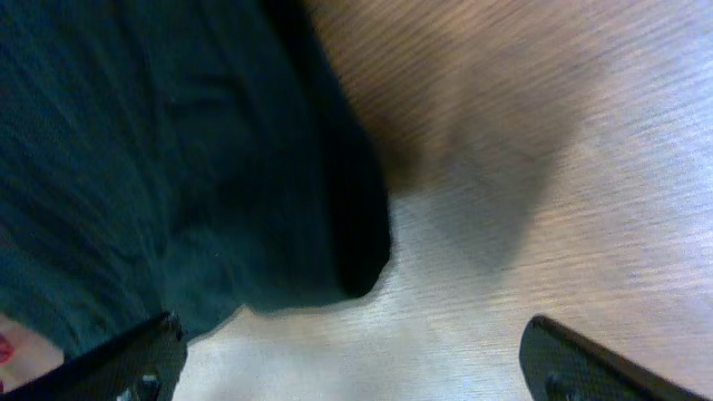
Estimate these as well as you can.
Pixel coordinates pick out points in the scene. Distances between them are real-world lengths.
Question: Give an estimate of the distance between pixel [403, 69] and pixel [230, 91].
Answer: 5.8 cm.

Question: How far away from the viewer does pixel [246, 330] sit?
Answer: 20.2 cm.

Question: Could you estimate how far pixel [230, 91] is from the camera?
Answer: 11.5 cm.

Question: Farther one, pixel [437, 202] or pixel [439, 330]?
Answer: Pixel [439, 330].

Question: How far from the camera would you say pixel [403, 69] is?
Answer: 9.1 cm.

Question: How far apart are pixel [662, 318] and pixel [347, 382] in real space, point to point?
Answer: 13.9 cm.

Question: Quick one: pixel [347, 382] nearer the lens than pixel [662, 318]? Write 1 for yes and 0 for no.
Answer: 0

